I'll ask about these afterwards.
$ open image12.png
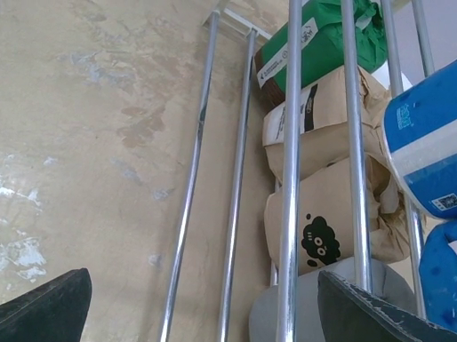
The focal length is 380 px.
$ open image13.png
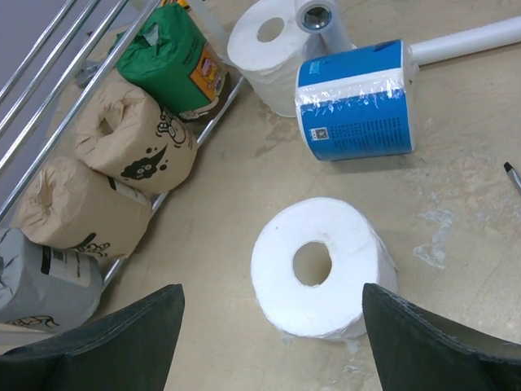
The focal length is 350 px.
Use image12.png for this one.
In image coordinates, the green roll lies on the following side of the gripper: right.
